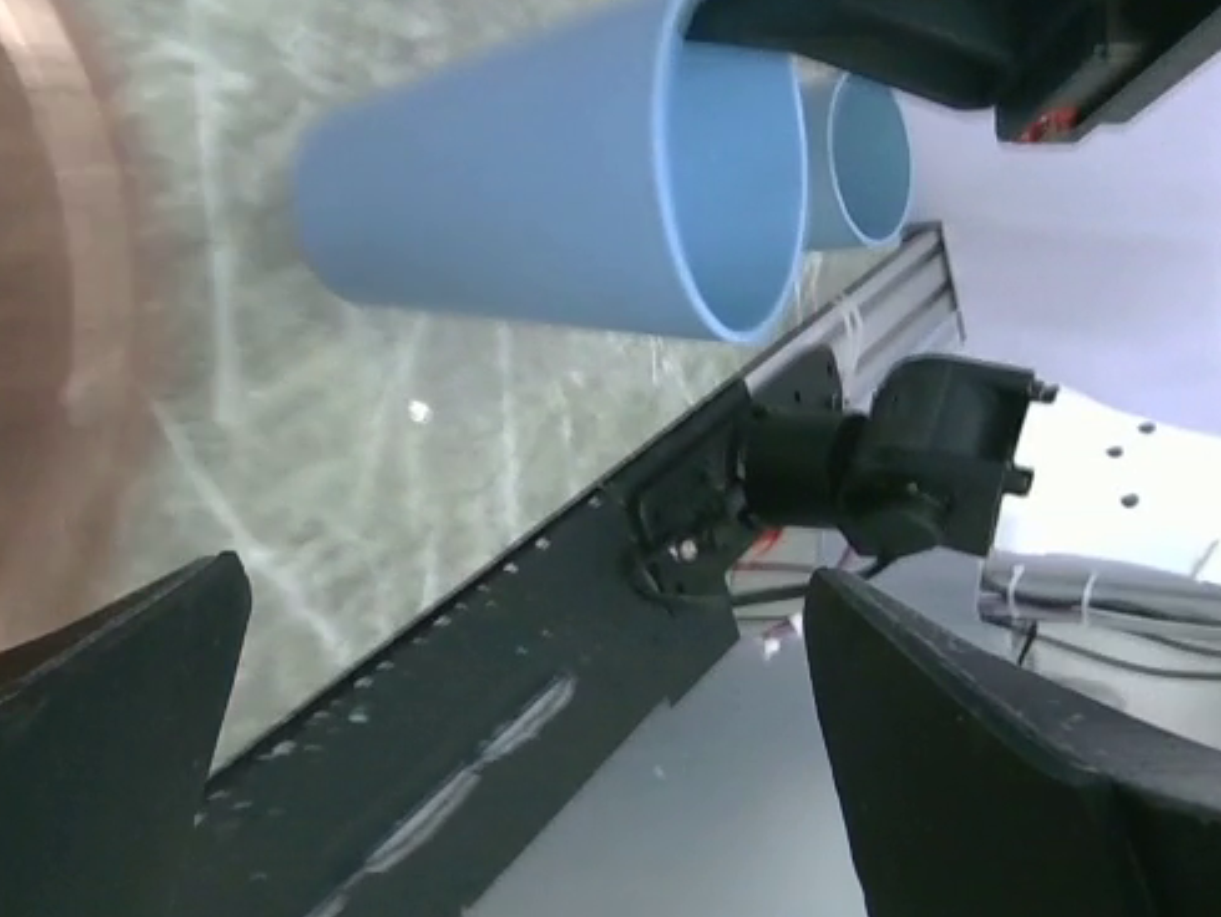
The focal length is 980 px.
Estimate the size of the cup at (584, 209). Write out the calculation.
Actual span ~ 13.7 cm
Endpoints: (357, 303), (804, 119)
Span in the image = sqrt((804 - 357)**2 + (303 - 119)**2) = 483 px
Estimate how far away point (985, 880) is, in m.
0.084
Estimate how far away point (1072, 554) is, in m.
0.415
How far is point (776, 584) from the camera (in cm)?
55.6
